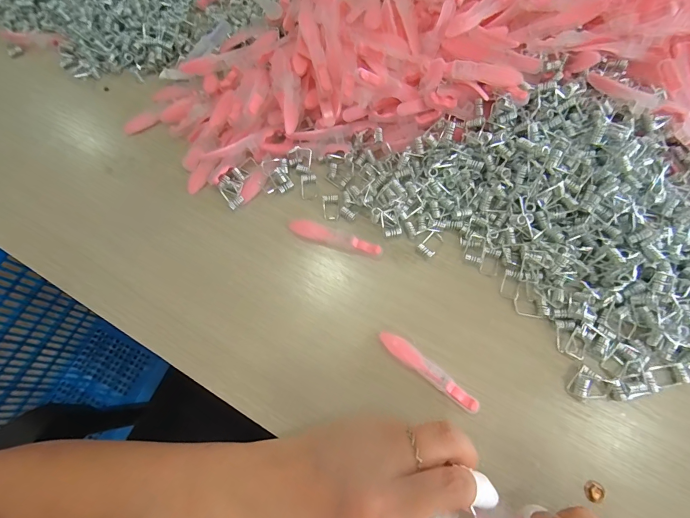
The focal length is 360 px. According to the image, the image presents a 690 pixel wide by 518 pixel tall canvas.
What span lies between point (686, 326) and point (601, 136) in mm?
150

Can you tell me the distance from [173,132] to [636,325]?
0.407 m

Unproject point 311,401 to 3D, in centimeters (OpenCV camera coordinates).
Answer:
(-2.4, 10.1, 25.2)

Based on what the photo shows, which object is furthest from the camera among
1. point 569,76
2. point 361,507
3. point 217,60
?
point 217,60

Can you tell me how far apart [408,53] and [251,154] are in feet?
0.516

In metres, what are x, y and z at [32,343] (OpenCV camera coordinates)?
(-0.743, 0.202, 0.848)

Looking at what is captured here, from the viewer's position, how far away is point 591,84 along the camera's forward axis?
0.293m

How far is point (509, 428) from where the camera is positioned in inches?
9.49

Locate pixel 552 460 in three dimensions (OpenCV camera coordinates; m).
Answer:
(0.136, 0.132, 0.233)

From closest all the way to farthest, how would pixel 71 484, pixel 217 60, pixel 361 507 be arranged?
1. pixel 361 507
2. pixel 71 484
3. pixel 217 60

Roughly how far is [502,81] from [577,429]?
0.262 metres

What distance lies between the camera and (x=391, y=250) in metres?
0.287

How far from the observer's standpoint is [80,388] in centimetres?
93.9

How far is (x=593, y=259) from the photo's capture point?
0.887 ft

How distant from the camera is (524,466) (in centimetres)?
23.2

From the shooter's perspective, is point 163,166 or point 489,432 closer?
point 489,432

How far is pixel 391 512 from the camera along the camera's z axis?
0.538 feet

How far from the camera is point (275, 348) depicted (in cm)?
26.9

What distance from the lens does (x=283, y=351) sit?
268mm

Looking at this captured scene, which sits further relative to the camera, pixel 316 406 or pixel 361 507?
pixel 316 406

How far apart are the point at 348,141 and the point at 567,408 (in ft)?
0.862

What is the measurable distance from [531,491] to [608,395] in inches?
3.31

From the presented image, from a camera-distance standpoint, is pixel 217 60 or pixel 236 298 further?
pixel 217 60
